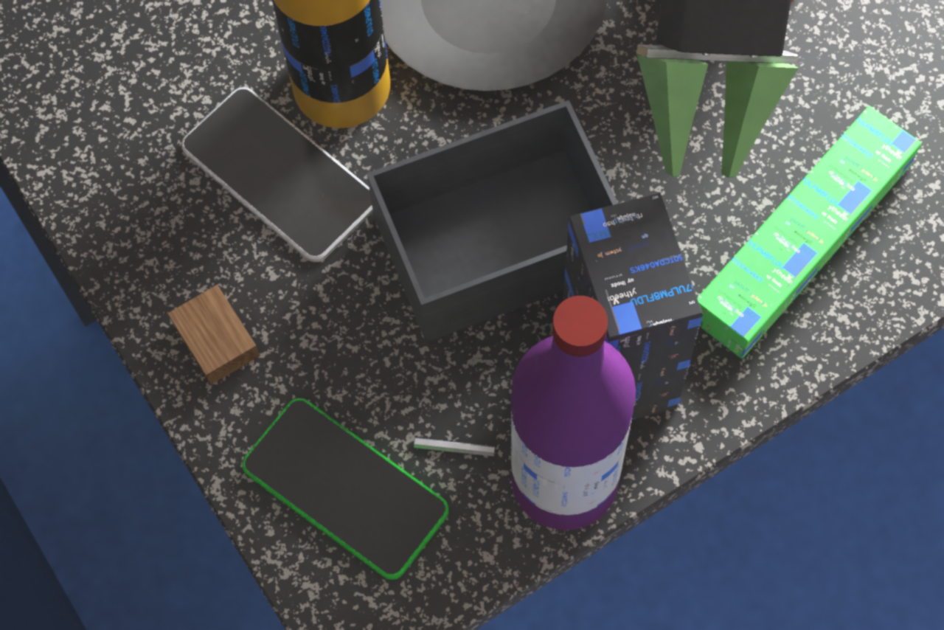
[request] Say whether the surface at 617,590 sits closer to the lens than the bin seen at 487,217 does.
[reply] no
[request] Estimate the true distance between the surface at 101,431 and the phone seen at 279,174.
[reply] 1.00 metres
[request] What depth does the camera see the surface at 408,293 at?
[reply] 1.29 metres
